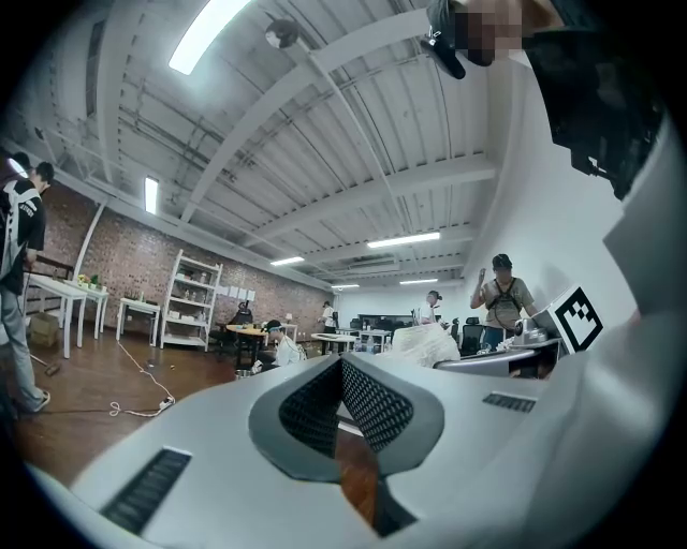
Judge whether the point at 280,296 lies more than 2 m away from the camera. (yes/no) Yes.
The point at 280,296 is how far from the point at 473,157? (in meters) I get 5.75 m.
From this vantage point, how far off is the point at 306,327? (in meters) The point at 306,327 sits about 6.02 m away.
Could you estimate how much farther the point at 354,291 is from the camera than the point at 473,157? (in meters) By about 4.42 m.
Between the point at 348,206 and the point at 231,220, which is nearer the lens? The point at 348,206, it seems.
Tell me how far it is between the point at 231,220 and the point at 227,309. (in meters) 2.25 m or so.
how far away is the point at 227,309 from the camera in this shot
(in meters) The point at 227,309 sits about 3.66 m away.
